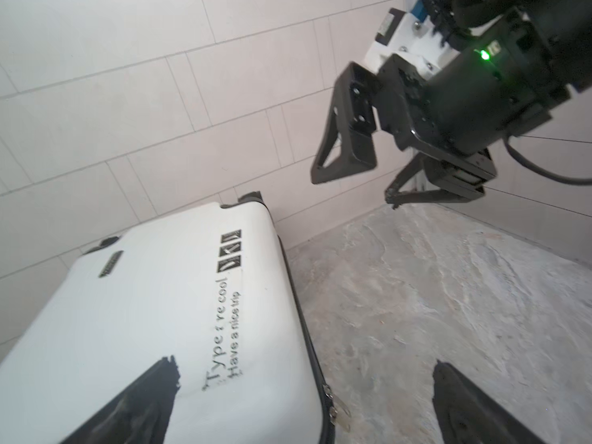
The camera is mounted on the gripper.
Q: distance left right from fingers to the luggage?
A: 115 mm left
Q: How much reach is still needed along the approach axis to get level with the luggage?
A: approximately 97 mm
